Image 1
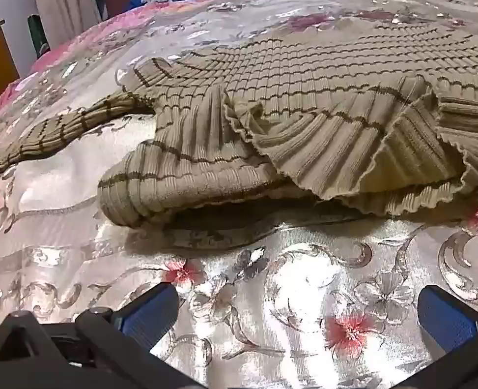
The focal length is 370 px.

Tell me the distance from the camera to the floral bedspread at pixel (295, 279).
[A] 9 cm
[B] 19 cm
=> B
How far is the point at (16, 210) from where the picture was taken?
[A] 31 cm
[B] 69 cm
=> A
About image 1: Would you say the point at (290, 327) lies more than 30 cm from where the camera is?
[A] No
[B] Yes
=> A
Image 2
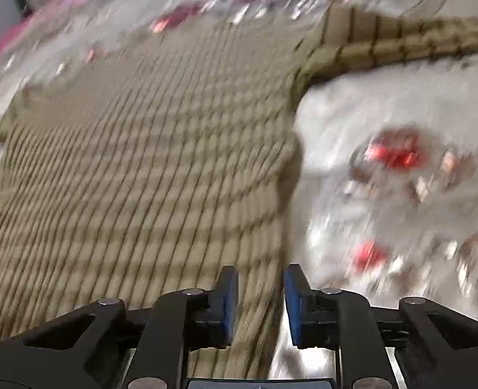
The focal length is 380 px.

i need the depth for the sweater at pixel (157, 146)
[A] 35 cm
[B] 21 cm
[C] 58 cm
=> A
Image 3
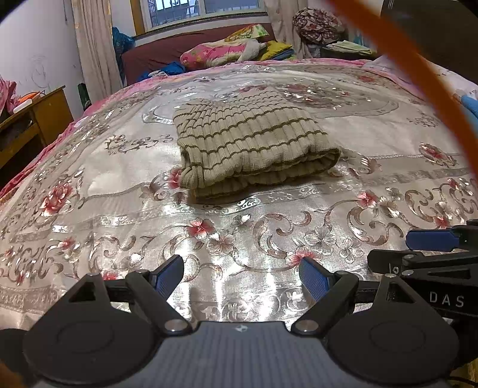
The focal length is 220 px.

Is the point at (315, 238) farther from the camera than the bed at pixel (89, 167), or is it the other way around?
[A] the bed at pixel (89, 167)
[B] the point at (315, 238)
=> A
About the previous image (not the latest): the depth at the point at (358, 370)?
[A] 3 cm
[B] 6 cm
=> B
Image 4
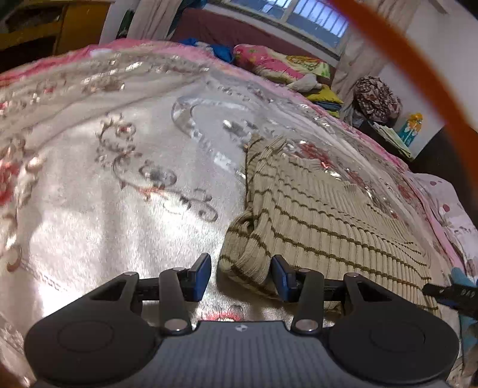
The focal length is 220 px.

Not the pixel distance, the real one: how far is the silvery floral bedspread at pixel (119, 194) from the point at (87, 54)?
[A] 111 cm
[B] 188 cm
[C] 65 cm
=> C
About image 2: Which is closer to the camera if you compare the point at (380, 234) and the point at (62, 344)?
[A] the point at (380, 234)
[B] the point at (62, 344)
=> B
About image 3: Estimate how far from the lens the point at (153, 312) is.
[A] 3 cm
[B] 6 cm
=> B
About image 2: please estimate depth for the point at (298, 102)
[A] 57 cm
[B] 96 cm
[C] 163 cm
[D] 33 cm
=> D
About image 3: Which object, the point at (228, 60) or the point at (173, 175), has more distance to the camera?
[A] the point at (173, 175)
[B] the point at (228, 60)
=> B
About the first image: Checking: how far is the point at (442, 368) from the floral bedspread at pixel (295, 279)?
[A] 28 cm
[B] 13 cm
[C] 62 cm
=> B
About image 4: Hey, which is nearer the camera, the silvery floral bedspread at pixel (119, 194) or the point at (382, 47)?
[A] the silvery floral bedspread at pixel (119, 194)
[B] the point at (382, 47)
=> A
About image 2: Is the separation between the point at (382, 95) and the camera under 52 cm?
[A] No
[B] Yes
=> B
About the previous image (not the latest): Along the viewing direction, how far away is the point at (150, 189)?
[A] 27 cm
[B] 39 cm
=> A
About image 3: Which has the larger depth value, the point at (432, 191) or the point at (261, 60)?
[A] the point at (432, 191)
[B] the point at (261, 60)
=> B
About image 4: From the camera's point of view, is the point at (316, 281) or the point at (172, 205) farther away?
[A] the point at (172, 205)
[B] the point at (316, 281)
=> A
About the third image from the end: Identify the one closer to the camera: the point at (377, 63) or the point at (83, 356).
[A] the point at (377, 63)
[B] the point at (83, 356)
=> B
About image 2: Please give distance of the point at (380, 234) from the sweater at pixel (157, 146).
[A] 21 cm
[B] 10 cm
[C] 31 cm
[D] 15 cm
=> A
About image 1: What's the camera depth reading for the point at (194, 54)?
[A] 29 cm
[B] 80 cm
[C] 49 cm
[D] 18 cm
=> C
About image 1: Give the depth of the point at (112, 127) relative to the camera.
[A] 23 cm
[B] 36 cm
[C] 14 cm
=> B
